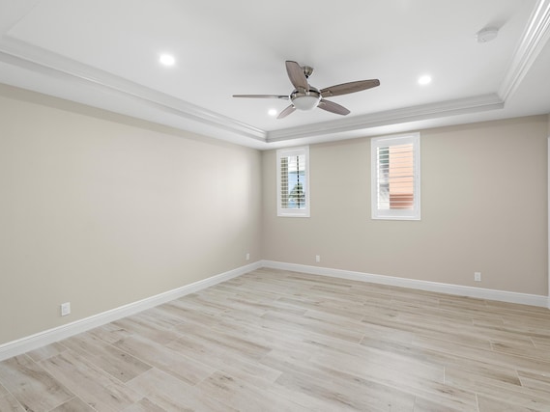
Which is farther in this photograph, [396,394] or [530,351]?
[530,351]

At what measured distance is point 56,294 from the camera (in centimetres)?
307

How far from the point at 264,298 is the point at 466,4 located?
3.86m

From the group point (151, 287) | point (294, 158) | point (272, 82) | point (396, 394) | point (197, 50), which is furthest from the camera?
point (294, 158)

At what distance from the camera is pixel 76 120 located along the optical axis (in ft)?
10.6

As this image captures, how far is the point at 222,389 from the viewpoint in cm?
219

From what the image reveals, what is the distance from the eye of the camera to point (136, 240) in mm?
3820

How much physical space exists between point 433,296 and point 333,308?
1.56m

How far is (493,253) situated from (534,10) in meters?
3.13

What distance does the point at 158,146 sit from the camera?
4079 mm

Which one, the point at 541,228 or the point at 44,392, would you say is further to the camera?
the point at 541,228

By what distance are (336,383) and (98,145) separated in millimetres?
3532

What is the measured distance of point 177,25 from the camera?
6.99 ft

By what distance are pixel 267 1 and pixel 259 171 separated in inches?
167

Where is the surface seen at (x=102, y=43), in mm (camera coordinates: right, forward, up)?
(-1389, 2364, 1318)

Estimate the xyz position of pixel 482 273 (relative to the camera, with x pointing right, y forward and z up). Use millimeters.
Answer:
(2979, 3898, -968)

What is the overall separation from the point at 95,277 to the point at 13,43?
2.36 m

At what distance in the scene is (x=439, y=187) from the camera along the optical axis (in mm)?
4198

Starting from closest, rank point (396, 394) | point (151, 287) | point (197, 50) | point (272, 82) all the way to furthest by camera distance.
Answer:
point (396, 394) < point (197, 50) < point (272, 82) < point (151, 287)

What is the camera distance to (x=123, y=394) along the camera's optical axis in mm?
2175

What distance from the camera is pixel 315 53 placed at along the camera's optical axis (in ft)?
8.15

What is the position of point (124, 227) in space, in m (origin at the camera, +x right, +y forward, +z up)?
(-1.90, 3.69, -0.27)
